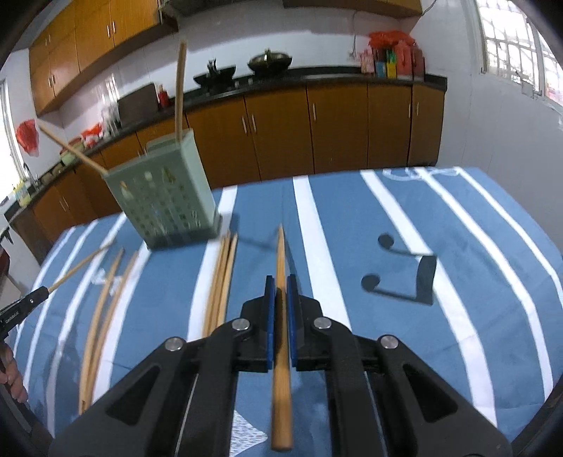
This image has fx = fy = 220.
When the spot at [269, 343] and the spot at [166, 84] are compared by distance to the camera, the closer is the spot at [269, 343].
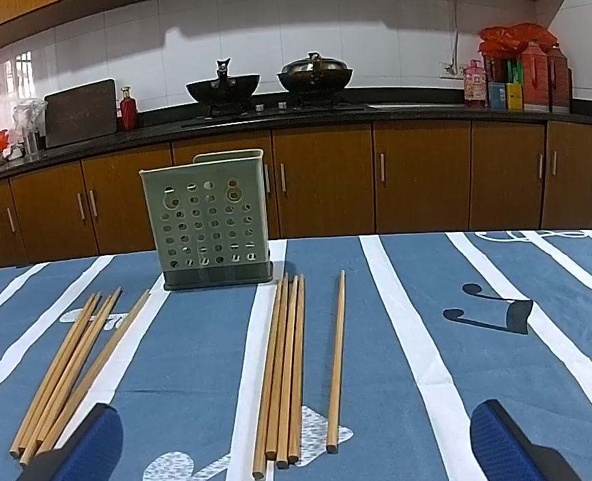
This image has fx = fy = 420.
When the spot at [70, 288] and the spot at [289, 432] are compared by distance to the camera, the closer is the spot at [289, 432].
